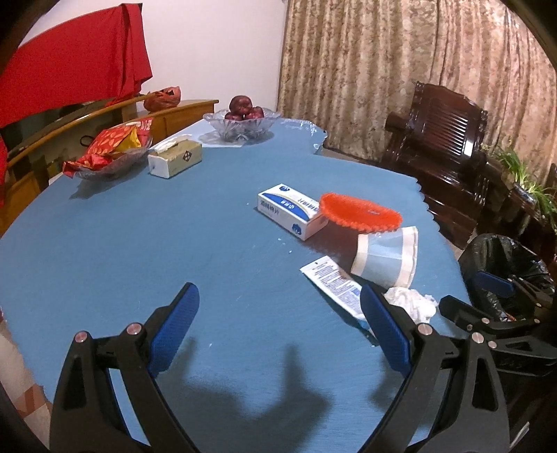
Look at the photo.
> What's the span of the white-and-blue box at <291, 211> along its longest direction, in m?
Looks like 0.109m.
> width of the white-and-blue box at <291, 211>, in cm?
I'd put it at 6.3cm.
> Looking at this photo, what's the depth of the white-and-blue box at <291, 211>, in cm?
The white-and-blue box at <291, 211> sits about 30.4cm away.
